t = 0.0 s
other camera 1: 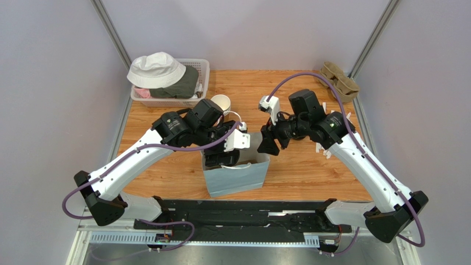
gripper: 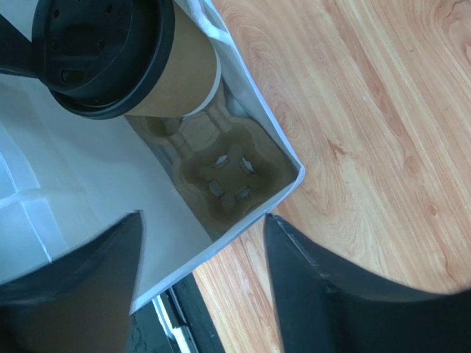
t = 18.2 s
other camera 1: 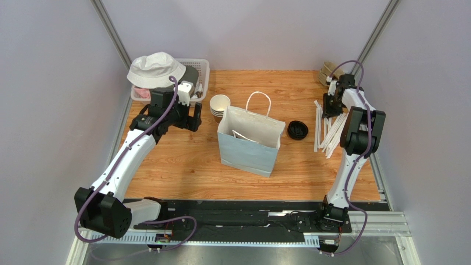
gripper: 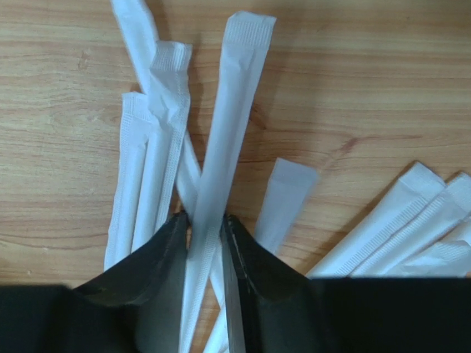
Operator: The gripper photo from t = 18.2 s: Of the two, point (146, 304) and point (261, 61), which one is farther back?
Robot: Point (261, 61).
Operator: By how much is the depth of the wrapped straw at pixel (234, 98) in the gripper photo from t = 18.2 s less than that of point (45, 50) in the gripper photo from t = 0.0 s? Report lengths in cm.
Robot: 5.7 centimeters.
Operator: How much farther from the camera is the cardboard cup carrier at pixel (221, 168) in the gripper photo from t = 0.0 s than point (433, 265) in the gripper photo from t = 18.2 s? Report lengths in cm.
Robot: 23.7 centimeters.
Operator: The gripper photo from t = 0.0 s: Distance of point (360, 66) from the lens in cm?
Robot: 39.0 centimeters.
